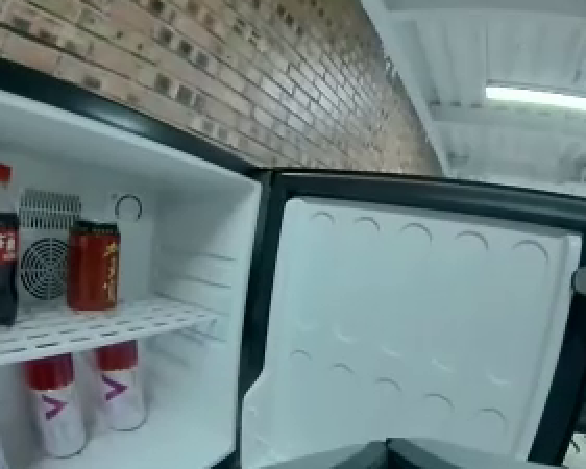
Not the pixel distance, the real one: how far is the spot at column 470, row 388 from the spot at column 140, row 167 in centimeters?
47.3
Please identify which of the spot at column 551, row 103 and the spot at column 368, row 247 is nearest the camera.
spot at column 368, row 247
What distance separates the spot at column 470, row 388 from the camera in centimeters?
26.8
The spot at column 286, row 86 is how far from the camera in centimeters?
125.6
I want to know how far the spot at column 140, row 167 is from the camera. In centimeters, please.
41.1
